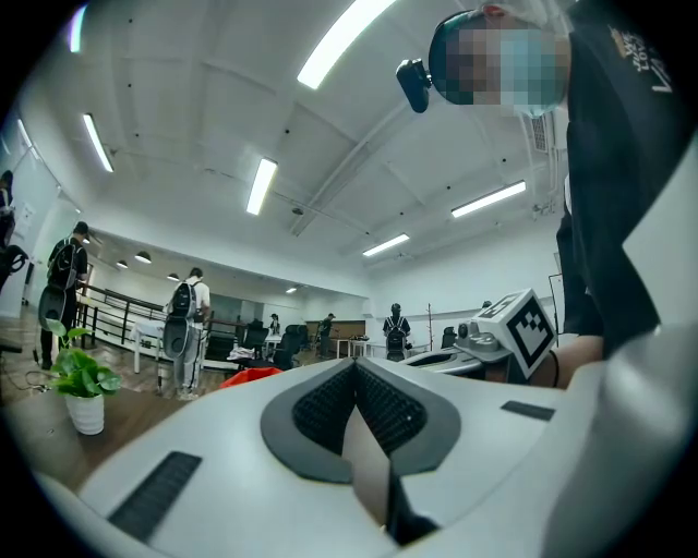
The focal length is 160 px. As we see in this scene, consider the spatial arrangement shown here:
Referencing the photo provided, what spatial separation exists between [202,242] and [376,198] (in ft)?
12.170

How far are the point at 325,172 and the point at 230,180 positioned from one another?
1916 millimetres

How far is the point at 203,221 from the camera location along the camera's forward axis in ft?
9.132

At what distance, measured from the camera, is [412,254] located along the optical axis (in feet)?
13.712

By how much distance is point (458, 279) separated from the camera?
131.70 inches

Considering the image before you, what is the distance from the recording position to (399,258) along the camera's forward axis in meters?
4.605

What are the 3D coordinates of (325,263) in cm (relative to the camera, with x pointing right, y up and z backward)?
(-66.3, 37.2, -451.0)

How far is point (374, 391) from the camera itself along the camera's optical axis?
0.084 metres

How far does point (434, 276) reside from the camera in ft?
12.538

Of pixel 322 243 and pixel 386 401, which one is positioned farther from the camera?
pixel 322 243

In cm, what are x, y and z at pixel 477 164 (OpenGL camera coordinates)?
(202.8, 179.5, -191.8)

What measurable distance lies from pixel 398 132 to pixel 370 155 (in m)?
0.517

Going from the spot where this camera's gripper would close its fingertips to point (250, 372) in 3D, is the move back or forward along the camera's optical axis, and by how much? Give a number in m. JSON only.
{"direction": "forward", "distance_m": 0.166}

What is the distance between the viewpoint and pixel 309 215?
3327 millimetres

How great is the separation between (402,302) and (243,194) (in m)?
4.673

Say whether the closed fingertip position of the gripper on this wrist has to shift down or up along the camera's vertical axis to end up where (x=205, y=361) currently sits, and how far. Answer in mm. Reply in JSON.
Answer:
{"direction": "down", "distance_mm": 1611}

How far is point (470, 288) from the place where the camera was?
122.07 inches

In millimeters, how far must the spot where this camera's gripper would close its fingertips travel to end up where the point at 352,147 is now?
2828

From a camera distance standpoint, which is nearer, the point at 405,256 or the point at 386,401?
the point at 386,401

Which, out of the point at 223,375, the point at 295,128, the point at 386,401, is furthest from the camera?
the point at 223,375

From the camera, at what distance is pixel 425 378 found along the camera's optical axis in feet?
0.229

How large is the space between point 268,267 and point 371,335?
3616 millimetres

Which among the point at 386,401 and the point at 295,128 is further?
the point at 295,128

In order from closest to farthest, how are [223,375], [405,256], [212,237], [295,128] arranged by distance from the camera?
1. [295,128]
2. [223,375]
3. [212,237]
4. [405,256]

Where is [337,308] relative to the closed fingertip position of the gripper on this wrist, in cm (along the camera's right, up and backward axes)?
(-41.7, -105.7, -543.8)

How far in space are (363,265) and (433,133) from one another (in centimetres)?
408.5

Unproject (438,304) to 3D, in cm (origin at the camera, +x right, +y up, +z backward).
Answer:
(212.2, -66.8, -360.5)
